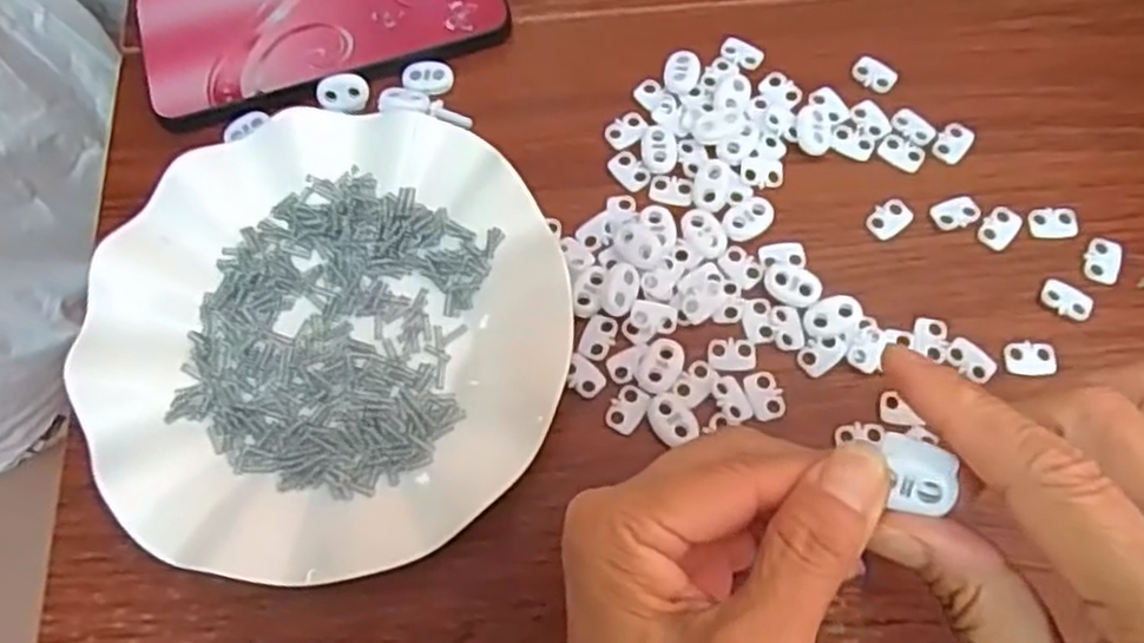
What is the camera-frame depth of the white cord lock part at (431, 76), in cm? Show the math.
Edge pixels: (401, 79), (454, 79)
True size across the view ≈ 2.4 cm
Size in pixels = 454 - 401 = 53 px
Focal length ≈ 850 px
Depth = focal length · true size / size in pixels = 850 · 2.4 / 53 = 38.5 cm
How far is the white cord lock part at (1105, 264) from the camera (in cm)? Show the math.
Edge pixels: (1103, 238), (1103, 285)
True size across the view ≈ 1.9 cm
Size in pixels = 285 - 238 = 47 px
Depth = focal length · true size / size in pixels = 850 · 1.9 / 47 = 34.4 cm
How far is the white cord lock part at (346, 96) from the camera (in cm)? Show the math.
Edge pixels: (315, 93), (369, 93)
True size across the view ≈ 2.4 cm
Size in pixels = 369 - 315 = 54 px
Depth = focal length · true size / size in pixels = 850 · 2.4 / 54 = 37.8 cm
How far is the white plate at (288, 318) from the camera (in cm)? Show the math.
Edge pixels: (64, 363), (570, 363)
True size across the view ≈ 19.6 cm
Size in pixels = 570 - 64 = 506 px
Depth = focal length · true size / size in pixels = 850 · 19.6 / 506 = 32.9 cm
